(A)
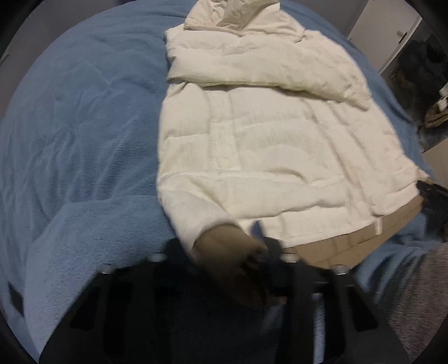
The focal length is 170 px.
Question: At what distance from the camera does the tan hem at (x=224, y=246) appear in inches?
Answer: 3.8 inches

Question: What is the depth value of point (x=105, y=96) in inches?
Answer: 8.8 inches

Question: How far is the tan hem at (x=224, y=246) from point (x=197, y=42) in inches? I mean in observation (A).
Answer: 13.8 inches

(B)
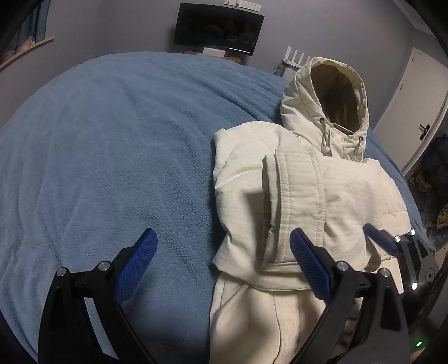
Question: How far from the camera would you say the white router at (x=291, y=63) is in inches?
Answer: 48.9 inches

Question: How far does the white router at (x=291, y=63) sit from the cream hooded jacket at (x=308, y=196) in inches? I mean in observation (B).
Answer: 67.1 inches

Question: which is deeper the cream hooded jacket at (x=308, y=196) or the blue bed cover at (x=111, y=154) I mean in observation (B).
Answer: the blue bed cover

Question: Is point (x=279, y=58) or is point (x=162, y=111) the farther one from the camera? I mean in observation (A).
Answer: point (x=279, y=58)

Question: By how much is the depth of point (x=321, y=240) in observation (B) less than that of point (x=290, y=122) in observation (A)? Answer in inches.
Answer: 3.4 inches

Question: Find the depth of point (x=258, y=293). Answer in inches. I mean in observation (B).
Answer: 5.8 inches

